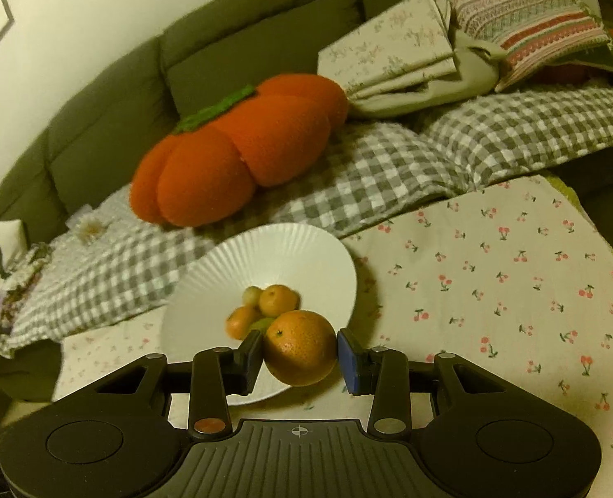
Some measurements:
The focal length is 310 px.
Q1. How far off is pixel <483, 114> from whoever took this picture? I need it in cm. A rough figure will do. Return JSON.
A1. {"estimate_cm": 35}

Q2. If I'm looking through this camera, how far away is the larger orange at <300, 348>? I need it in cm. A rough figure will do. Return JSON.
A2. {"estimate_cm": 12}

Q3. Please report the distance between the lens and pixel <398, 427>. I need it in cm. A rough figure will do. Return JSON.
A3. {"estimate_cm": 6}

Q4. How far back from the lens is pixel <118, 296>? I need it in cm. A rough figure will do. Return JSON.
A4. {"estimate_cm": 39}

Q5. Tell me how far into the scene pixel <376, 132> sits, measured from the camera. I need it in cm. A rough figure will do. Return JSON.
A5. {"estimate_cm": 43}

Q6. Determine whether pixel <243, 42> or pixel <141, 158> is closer to the camera. Return JSON.
A6. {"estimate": "pixel <243, 42>"}

Q7. dist the larger orange at <300, 348> to pixel <398, 427>? I need it in cm. A rough figure will do. Return JSON.
A7. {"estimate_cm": 7}

Q8. Can you measure pixel <483, 114> to pixel <141, 158>? I need it in cm. A rough figure will do. Return JSON.
A8. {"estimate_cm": 85}

